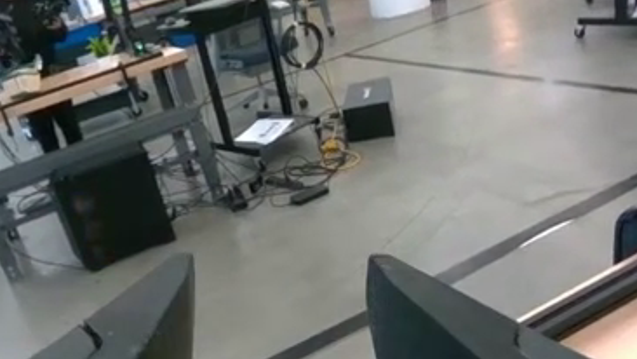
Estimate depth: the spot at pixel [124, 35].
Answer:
approx. 115.9 in
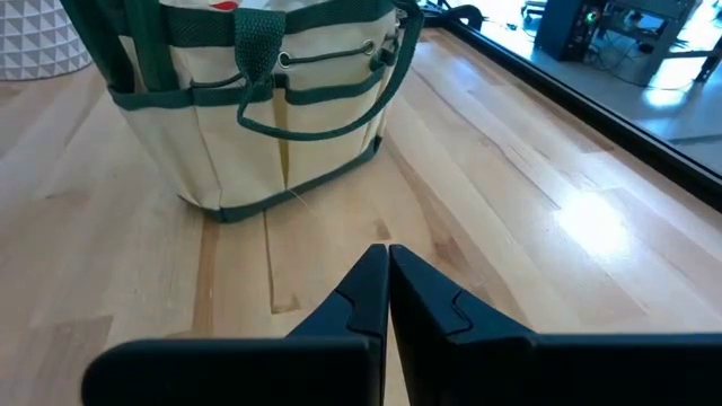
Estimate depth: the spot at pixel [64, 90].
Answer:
approx. 16.9 in
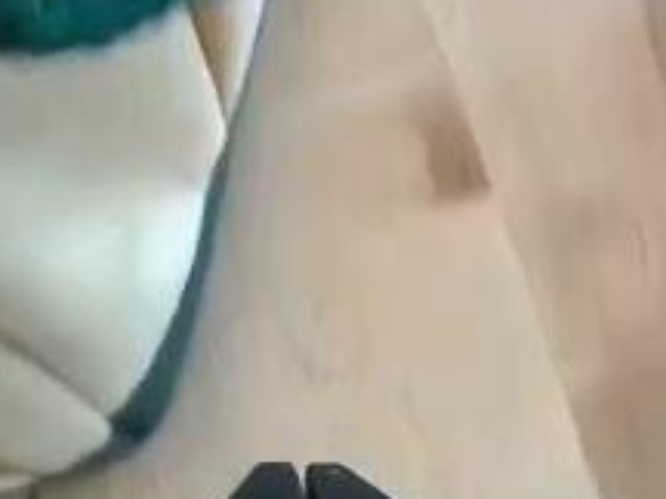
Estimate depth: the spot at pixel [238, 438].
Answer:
approx. 6.1 in
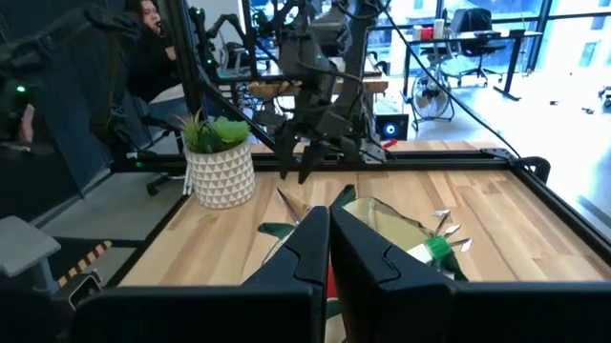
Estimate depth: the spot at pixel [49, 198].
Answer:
approx. 85.7 in
